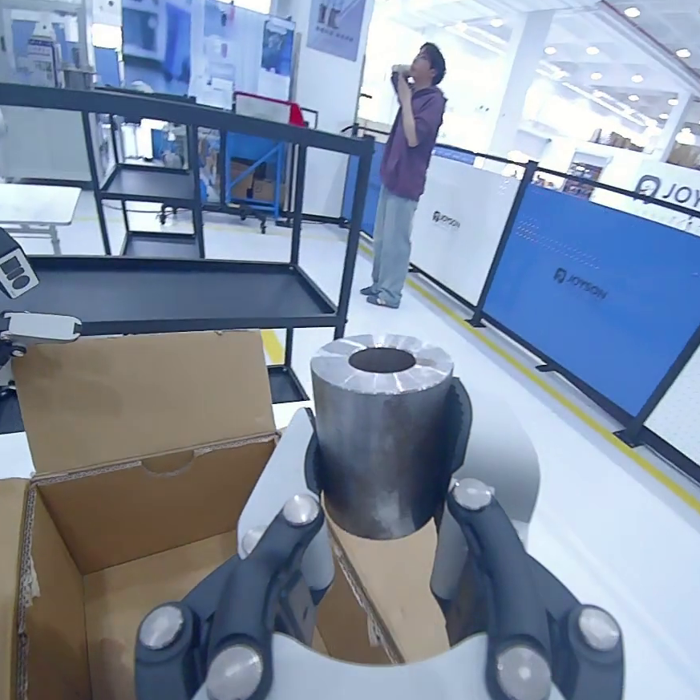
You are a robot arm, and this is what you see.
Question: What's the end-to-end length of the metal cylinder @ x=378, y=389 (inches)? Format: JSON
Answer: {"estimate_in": 2.3}

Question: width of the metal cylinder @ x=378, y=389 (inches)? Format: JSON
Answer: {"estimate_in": 1.3}

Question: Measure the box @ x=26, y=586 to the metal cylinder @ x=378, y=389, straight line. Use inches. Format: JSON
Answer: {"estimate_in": 13.4}

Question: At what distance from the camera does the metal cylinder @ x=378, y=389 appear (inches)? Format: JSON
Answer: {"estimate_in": 3.5}

